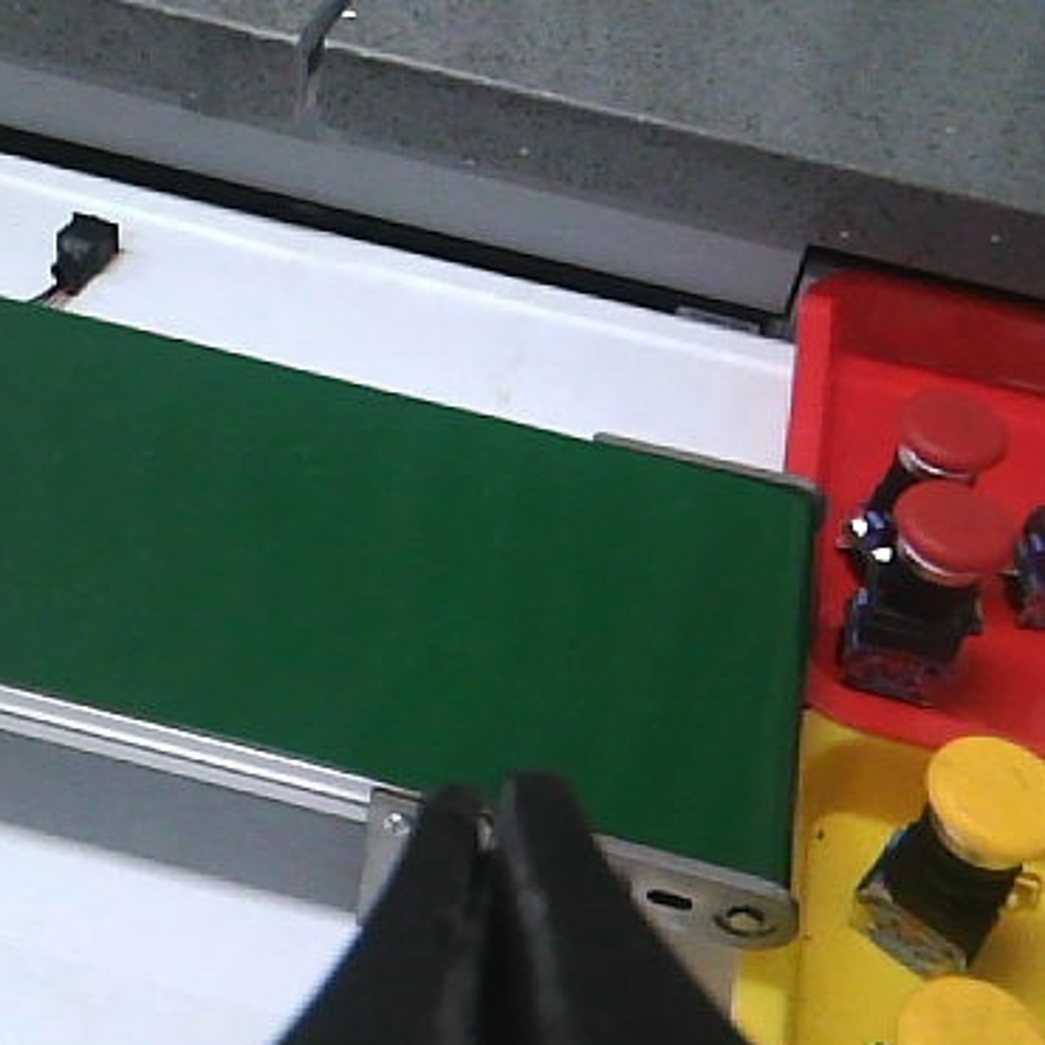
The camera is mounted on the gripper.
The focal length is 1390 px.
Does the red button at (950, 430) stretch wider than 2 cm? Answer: yep
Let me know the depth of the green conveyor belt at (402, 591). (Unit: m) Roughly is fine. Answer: about 0.41 m
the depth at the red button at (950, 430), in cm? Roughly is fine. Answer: about 47 cm
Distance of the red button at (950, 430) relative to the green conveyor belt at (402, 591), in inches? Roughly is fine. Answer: about 8 in
